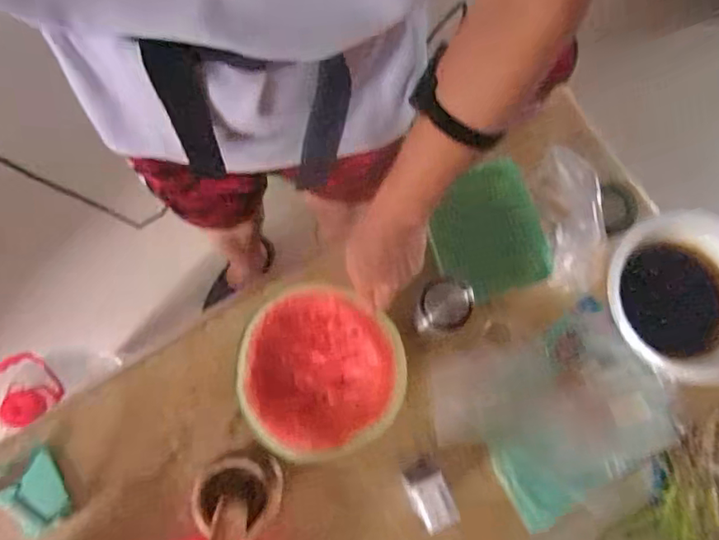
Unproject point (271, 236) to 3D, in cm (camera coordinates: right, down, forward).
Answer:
(-20.7, -8.0, 130.8)

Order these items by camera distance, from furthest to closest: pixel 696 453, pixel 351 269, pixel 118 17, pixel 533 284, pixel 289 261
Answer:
1. pixel 289 261
2. pixel 696 453
3. pixel 533 284
4. pixel 351 269
5. pixel 118 17

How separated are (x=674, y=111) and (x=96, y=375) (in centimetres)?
120.3

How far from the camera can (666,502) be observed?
114.0cm

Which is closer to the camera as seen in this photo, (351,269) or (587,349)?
(351,269)

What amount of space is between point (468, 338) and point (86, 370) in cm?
80.3

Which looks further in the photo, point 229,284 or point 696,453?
point 229,284

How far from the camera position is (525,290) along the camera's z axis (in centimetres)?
77.6

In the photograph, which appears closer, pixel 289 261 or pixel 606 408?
pixel 606 408

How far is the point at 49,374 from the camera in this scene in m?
0.96

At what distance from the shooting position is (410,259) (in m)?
0.58

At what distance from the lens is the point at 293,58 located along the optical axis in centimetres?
34.0

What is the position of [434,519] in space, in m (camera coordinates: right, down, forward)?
(0.087, 0.290, 0.637)

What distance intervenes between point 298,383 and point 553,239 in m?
0.41

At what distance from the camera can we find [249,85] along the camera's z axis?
39.7 cm

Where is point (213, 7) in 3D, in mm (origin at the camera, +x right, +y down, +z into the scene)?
(-81, -146, 306)

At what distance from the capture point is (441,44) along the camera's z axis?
471 mm

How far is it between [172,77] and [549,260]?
22.25 inches

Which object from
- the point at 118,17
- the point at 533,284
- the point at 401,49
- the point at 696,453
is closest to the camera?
the point at 118,17

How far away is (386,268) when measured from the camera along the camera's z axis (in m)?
0.59

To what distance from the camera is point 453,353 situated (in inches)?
30.87

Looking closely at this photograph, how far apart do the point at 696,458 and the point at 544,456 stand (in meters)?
0.45

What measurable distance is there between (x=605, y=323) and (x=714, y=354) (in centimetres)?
17.8
